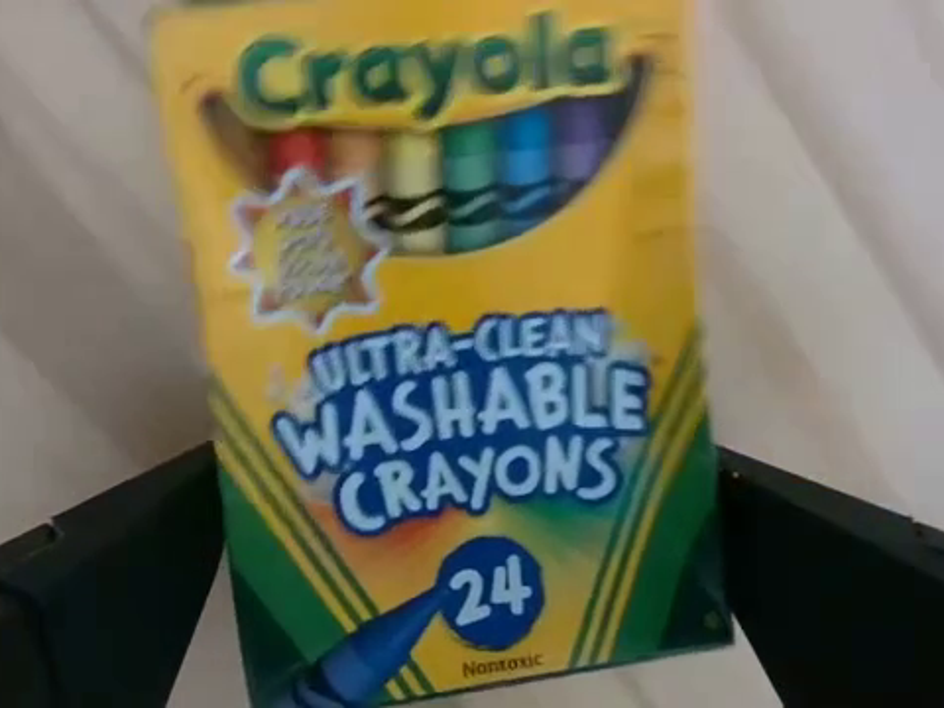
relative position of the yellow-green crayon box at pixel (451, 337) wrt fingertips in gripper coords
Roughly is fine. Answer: left: 0 inches, then up: 1 inch, then back: 1 inch
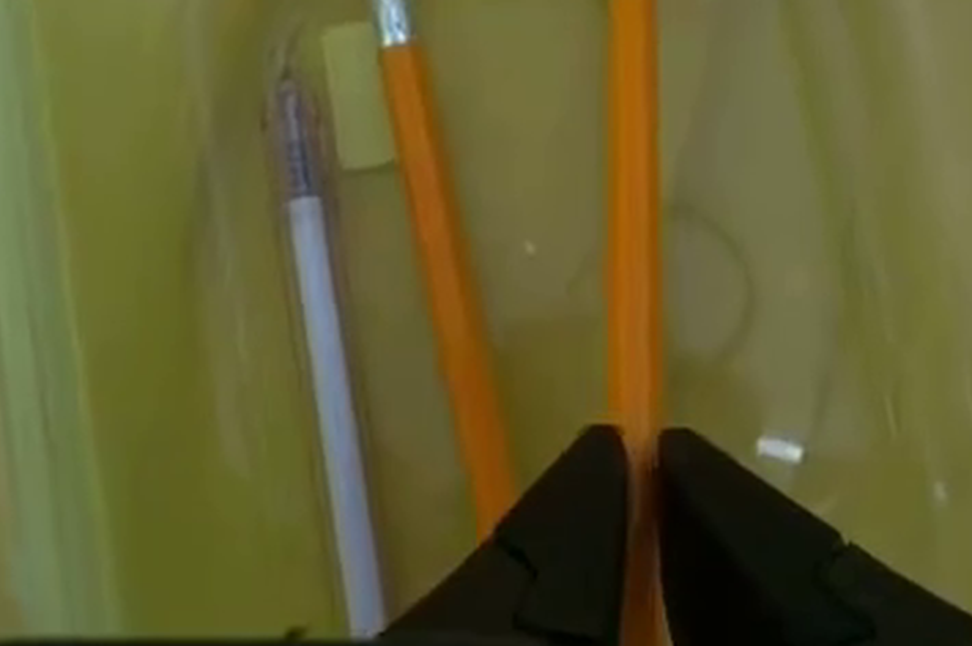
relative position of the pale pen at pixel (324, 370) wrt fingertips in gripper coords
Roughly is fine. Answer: left: 2 inches, then up: 0 inches, then forward: 1 inch
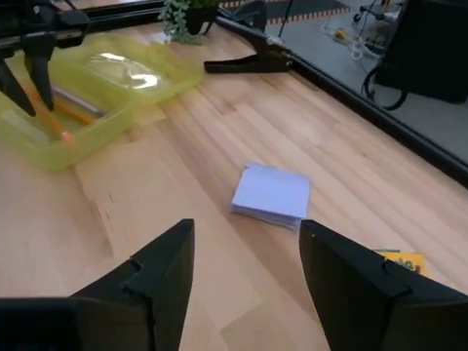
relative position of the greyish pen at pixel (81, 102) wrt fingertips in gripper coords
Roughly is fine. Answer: left: 8 inches, then up: 0 inches, then forward: 13 inches
